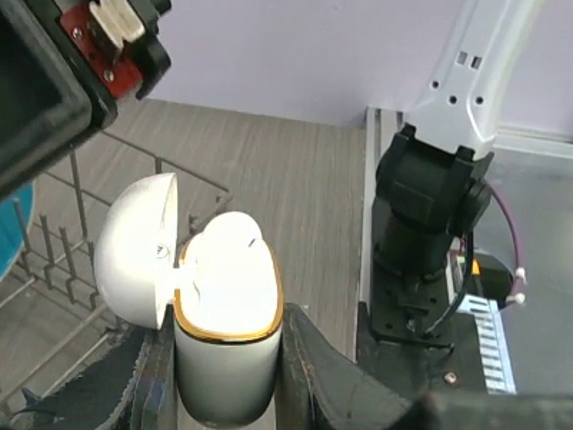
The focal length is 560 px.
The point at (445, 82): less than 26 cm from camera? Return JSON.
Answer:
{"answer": false}
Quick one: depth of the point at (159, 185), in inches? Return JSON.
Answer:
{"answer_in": 4.8}
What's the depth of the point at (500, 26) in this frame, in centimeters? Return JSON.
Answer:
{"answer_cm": 40.0}
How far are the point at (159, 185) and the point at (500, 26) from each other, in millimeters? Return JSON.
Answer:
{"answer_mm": 350}
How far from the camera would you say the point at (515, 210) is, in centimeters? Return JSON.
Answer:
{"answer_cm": 64.8}
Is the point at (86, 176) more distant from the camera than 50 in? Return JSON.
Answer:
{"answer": false}
